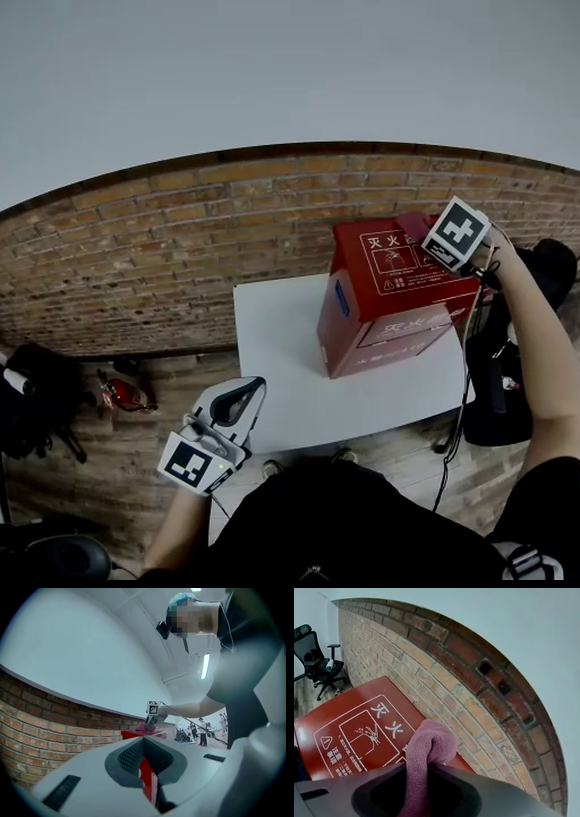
The distance between the lens and the cloth at column 428, row 749 is 8.8 cm.
The point at column 469, row 645 has a depth from the camera of 27.2 cm.
Of the two, the point at column 407, row 673 and the point at column 467, row 736, the one nearest the camera is the point at column 467, row 736.
